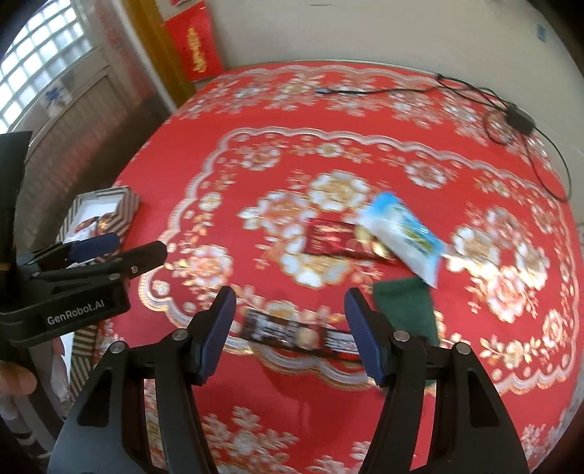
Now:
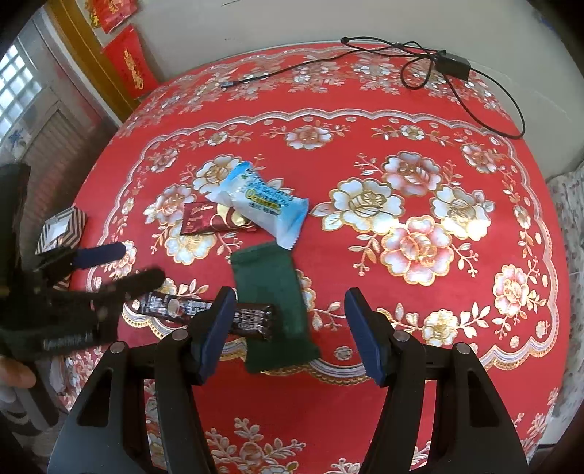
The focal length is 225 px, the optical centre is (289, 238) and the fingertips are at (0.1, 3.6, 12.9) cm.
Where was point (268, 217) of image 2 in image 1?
[419, 255]
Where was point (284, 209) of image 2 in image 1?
[435, 250]
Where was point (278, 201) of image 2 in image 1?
[433, 243]
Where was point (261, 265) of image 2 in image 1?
[404, 299]
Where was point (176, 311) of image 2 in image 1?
[314, 342]
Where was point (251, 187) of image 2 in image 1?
[407, 223]
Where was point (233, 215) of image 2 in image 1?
[376, 245]
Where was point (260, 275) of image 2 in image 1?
[403, 307]
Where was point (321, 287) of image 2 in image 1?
[449, 322]
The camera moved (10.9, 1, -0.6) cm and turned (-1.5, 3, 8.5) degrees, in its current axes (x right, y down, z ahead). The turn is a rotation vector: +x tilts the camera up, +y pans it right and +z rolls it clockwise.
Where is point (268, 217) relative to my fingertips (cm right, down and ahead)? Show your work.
Match in image 1: (419, 255)
Lens distortion: too large to triangulate
Depth by eye ≈ 16.6 cm
Right of the camera = (x − centre x) × depth ÷ focal length = (268 − 289) × 16.6 ÷ 225 = -1.5 cm
Down from the camera = (y − centre y) × depth ÷ focal length = (217 − 238) × 16.6 ÷ 225 = -1.5 cm
From the fingertips = (right, down, depth) − fingertips = (-1.5, -1.5, 16.6) − (0.1, 3.6, 12.9) = (-1.6, -5.1, 3.7) cm
Between the fingers? no
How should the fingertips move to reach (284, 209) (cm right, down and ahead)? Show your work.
Match in image 1: (435, 250)
Lens distortion: too large to triangulate
Depth by eye ≈ 16.0 cm
Right of the camera = (x − centre x) × depth ÷ focal length = (284 − 289) × 16.0 ÷ 225 = -0.4 cm
Down from the camera = (y − centre y) × depth ÷ focal length = (209 − 238) × 16.0 ÷ 225 = -2.1 cm
From the fingertips = (right, down, depth) − fingertips = (-0.4, -2.1, 16.0) − (0.1, 3.6, 12.9) = (-0.5, -5.7, 3.1) cm
Between the fingers? no
